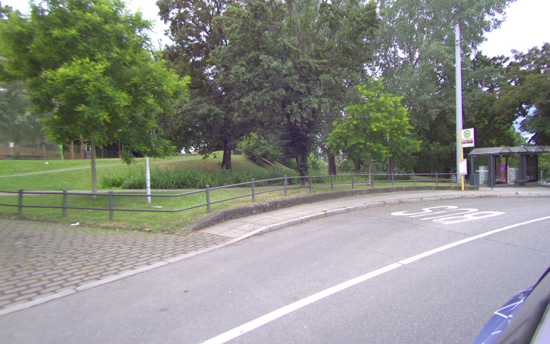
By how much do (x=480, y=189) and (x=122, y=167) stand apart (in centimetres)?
2360

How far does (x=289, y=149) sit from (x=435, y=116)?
23.8 m

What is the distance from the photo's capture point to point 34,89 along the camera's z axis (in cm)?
980

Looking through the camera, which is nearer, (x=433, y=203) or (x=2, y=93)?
(x=433, y=203)

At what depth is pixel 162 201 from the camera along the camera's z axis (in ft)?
31.5

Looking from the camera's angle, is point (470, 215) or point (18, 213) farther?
point (470, 215)

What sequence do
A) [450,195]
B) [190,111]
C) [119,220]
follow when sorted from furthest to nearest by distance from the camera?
1. [190,111]
2. [450,195]
3. [119,220]

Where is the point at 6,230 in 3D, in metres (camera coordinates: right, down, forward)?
(-5.71, 1.19, 6.11)

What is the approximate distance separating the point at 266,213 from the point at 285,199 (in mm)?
1417

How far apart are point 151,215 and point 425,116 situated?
2712cm

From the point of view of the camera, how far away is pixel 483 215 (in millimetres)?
8984

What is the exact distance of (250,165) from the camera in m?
32.7

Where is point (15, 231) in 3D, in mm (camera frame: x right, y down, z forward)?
(-5449, 1201, 6036)

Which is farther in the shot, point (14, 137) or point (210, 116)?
point (14, 137)

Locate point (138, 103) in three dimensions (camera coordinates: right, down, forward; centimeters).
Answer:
(-578, -279, 1223)

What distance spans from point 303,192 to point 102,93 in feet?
24.2

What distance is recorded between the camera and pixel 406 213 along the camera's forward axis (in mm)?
9337

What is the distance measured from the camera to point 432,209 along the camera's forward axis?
10.0 metres

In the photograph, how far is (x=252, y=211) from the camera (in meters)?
8.00

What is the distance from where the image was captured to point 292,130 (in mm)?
12851

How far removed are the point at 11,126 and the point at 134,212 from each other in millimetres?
28478

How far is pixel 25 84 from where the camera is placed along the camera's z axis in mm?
9508

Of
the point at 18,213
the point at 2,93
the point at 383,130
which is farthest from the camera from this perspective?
the point at 2,93
